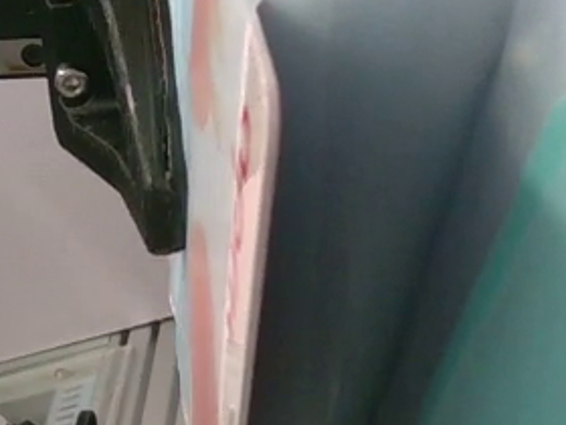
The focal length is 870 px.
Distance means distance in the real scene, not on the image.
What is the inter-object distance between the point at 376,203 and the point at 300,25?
0.062 ft

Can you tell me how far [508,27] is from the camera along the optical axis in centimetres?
7.7

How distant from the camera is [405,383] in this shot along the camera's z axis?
9.5 centimetres

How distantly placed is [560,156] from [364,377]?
34mm

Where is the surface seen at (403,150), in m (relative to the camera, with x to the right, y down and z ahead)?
(0.011, -0.005, 0.081)

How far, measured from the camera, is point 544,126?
0.075 m

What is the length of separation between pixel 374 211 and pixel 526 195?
0.045ft

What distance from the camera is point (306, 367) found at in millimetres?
91

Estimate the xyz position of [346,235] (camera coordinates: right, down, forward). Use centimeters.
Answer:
(0.6, 0.2, 8.4)

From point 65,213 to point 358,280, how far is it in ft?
2.069

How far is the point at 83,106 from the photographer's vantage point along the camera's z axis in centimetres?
17.2

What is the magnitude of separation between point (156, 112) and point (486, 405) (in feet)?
0.211

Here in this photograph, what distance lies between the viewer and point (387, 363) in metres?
0.095

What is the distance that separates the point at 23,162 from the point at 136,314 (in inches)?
6.53

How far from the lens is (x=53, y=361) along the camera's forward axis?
2.459 feet

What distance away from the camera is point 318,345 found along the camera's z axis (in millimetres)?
90

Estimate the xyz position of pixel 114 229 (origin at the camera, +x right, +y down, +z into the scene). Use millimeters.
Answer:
(-138, 15, 699)

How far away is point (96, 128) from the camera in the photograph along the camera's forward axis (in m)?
0.165
